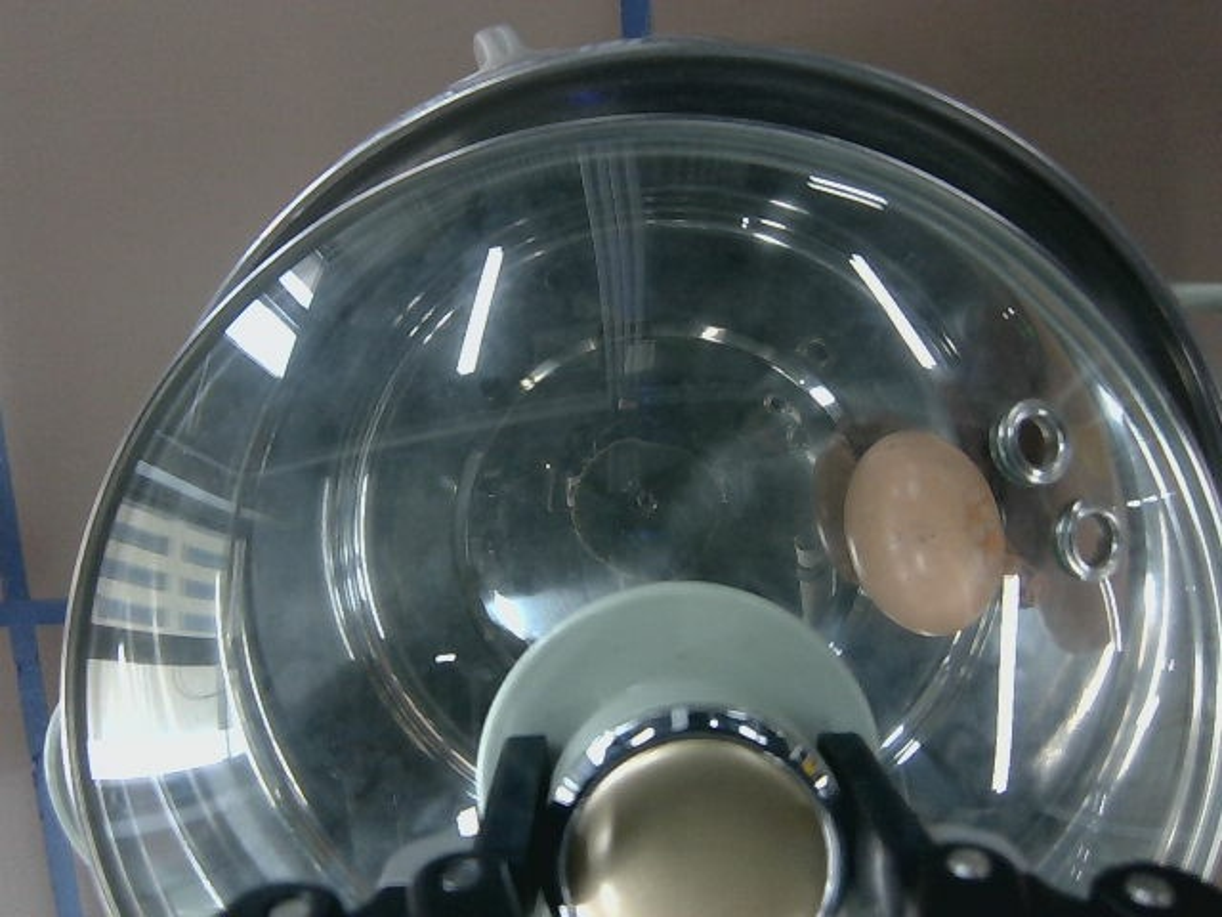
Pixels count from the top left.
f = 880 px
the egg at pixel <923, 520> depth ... 0.240 m
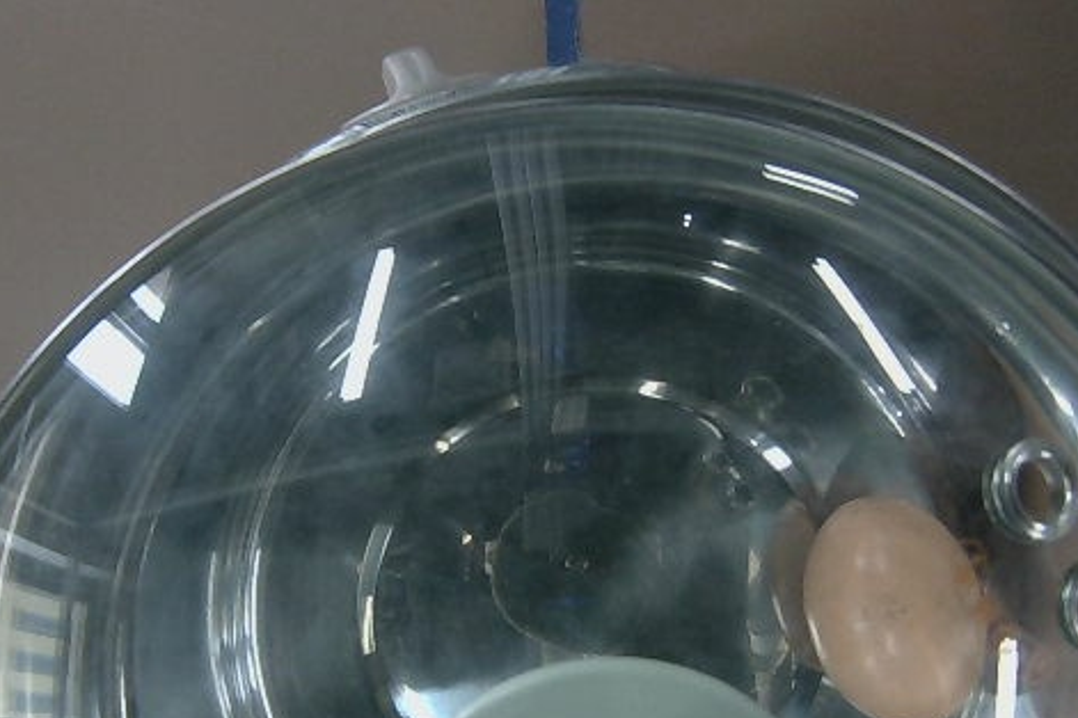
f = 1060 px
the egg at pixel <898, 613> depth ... 0.250 m
